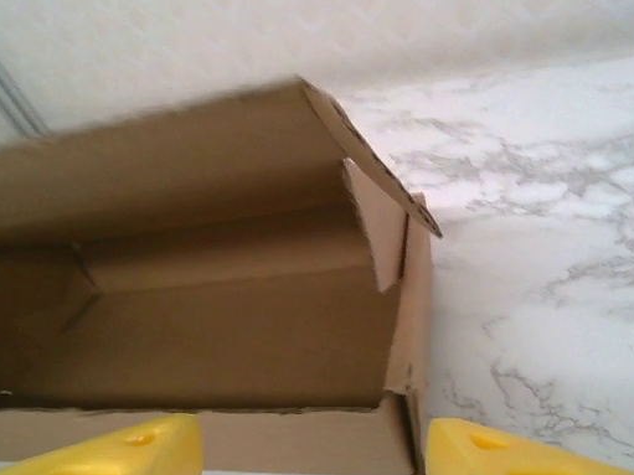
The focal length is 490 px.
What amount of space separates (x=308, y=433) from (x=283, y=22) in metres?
0.487

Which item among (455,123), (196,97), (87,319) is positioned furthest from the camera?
(196,97)

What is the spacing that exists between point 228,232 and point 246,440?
166mm

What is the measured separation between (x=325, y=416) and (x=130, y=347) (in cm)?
20.5

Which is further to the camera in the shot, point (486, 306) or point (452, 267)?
point (452, 267)

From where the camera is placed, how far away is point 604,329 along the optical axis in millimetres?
251

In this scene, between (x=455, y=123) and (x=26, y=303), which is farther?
(x=455, y=123)

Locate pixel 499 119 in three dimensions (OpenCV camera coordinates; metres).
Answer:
(0.156, -0.101, 0.422)

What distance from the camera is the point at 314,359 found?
27.5 cm

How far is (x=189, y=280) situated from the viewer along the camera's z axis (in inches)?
14.16

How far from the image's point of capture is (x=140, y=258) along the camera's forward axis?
0.356m

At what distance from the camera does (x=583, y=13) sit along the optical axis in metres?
0.452

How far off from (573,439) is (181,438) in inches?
7.93

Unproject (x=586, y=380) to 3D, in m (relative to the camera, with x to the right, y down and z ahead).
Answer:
(0.130, 0.069, 0.234)

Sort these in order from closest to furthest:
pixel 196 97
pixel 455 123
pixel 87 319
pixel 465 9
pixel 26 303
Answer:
pixel 26 303 < pixel 87 319 < pixel 455 123 < pixel 465 9 < pixel 196 97

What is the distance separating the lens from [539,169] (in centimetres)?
35.9

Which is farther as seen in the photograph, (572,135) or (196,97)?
(196,97)

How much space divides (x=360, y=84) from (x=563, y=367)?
40.8 centimetres

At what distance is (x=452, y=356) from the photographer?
0.266 meters

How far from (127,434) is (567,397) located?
0.716 feet

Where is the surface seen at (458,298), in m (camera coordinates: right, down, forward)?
(0.085, 0.037, 0.294)

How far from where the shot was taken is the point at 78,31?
64.5cm

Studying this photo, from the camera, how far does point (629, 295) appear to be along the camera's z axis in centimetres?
26.1
